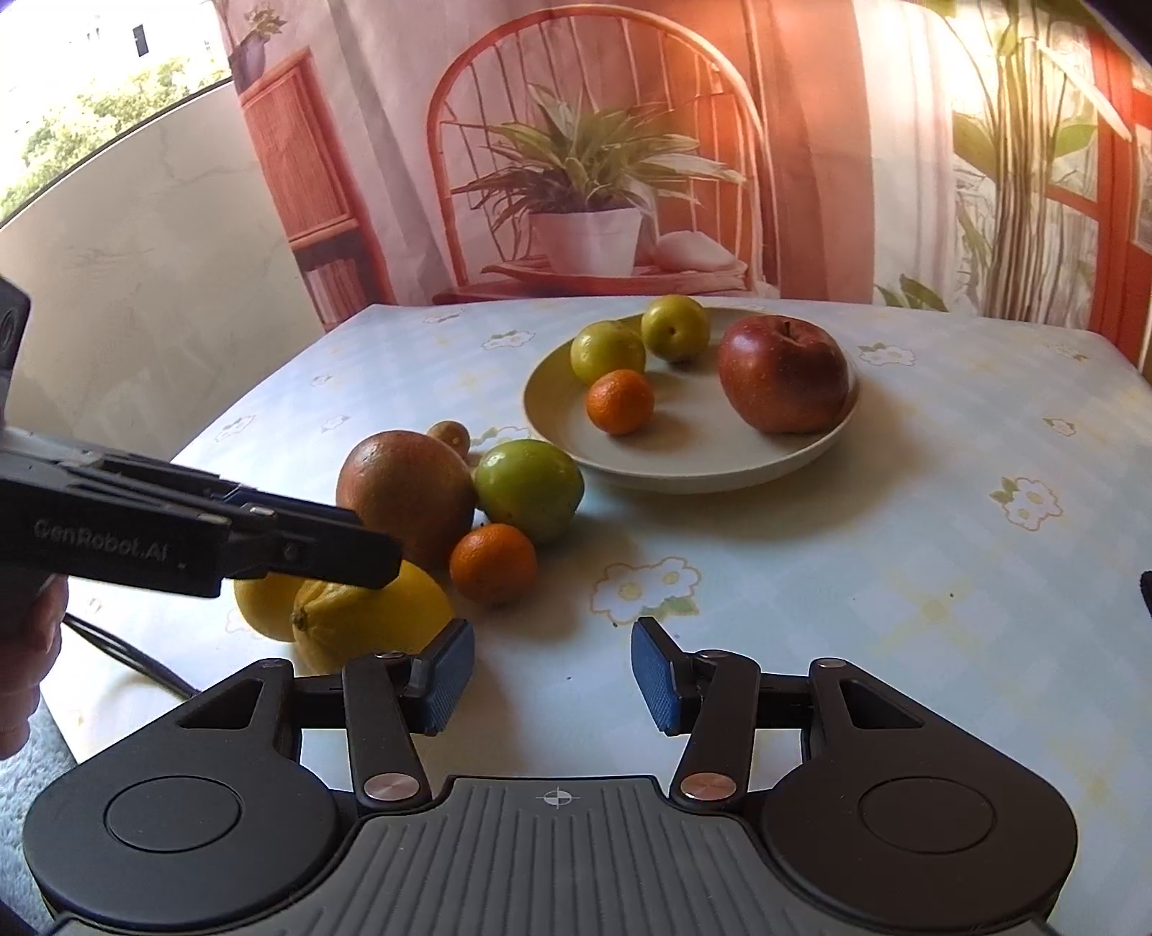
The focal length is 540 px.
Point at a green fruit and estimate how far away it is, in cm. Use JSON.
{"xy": [530, 485], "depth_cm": 22.6}
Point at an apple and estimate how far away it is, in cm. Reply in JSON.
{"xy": [782, 369], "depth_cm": 22.9}
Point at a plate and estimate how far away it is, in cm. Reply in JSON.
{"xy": [693, 446], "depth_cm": 27.7}
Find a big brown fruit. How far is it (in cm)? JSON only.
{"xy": [410, 489], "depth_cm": 22.0}
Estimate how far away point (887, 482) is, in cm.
23.0
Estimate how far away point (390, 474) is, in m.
0.22
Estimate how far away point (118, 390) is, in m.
0.83
